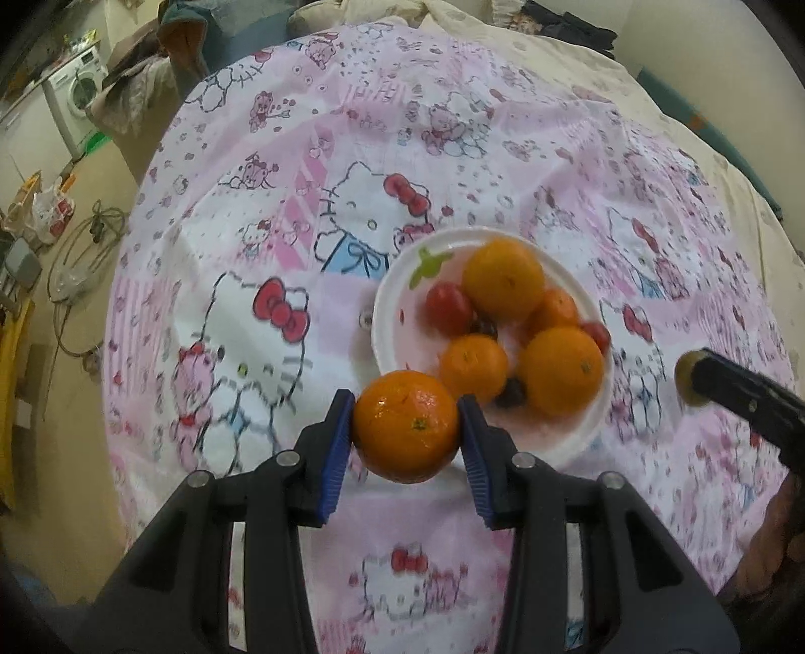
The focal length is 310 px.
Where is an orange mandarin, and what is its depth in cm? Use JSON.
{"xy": [406, 424], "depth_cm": 9.9}
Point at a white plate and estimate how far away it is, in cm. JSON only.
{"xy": [389, 302], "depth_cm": 20.8}
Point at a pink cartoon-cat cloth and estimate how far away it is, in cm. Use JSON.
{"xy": [251, 311], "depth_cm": 18.5}
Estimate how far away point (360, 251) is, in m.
0.233
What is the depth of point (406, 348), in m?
0.208
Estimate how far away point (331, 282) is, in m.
0.212
